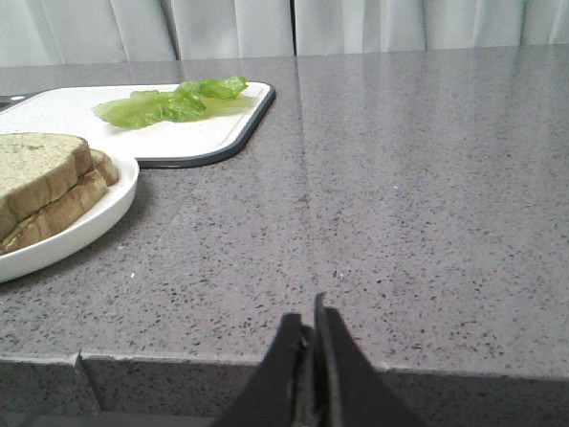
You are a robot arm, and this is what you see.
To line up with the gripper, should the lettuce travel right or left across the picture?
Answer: Right
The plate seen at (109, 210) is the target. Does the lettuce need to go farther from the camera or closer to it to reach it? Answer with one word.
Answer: Closer
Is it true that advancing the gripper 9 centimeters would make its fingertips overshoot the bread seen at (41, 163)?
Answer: No
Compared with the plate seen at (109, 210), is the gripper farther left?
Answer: No
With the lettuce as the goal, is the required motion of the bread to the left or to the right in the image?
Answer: Right
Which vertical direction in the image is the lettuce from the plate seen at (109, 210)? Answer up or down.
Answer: Up
